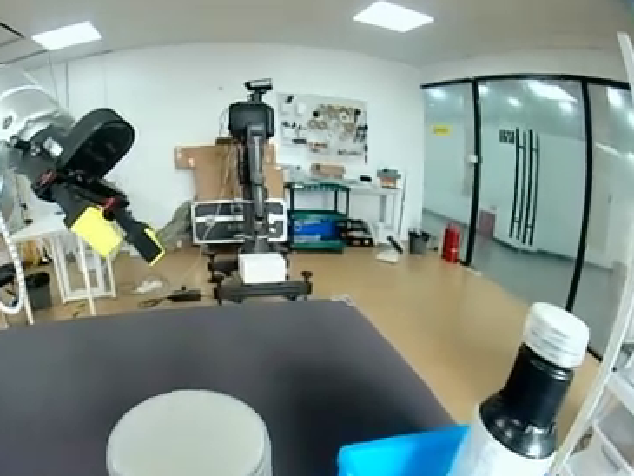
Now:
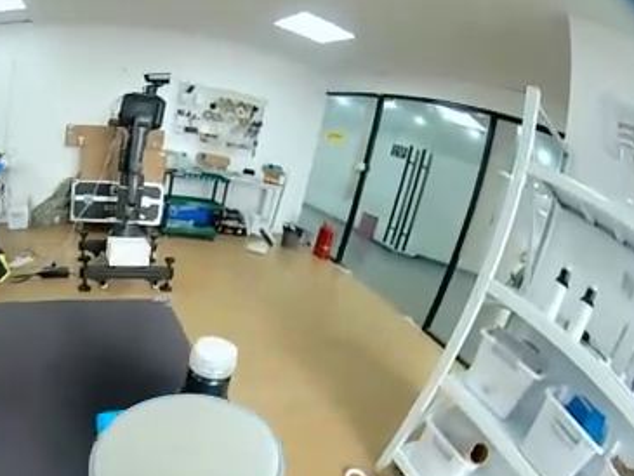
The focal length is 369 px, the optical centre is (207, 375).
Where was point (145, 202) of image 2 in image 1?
[269, 218]
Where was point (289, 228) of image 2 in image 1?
[415, 233]
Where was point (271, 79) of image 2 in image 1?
[365, 79]
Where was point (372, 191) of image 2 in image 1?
[489, 184]
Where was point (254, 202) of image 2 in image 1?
[376, 209]
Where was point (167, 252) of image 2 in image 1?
[300, 268]
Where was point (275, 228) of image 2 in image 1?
[401, 235]
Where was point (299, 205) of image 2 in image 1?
[420, 209]
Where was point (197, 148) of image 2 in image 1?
[309, 159]
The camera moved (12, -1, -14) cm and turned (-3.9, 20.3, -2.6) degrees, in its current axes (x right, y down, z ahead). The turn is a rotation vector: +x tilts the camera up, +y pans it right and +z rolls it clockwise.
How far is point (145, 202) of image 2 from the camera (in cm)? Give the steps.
In image 1: (269, 218)
Lens distortion: too large to triangulate
Depth by eye ≈ 325.6 cm
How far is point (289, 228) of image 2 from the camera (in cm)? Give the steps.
In image 1: (415, 233)
Lens distortion: too large to triangulate
Depth by eye ≈ 425.6 cm
